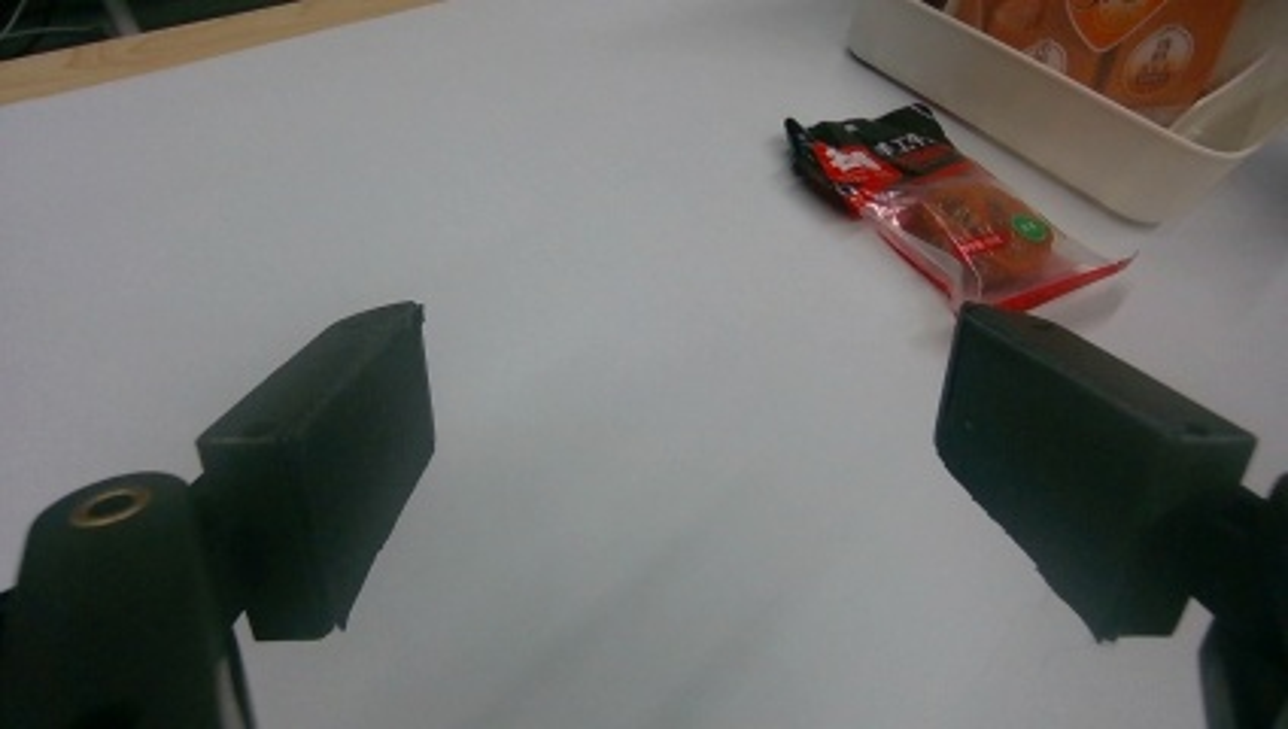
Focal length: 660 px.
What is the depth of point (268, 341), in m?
0.231
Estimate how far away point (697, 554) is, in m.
0.206
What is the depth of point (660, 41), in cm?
39.9
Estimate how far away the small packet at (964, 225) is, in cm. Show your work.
Physical size ≈ 14.5 cm
Edge pixels: (827, 121), (1058, 296)
Size in the image = sqrt((1058 - 827)^2 + (296 - 121)^2) = 290 px
Depth = focal length * physical size / size in the image = 660 * 14.5 / 290 = 33.0 cm
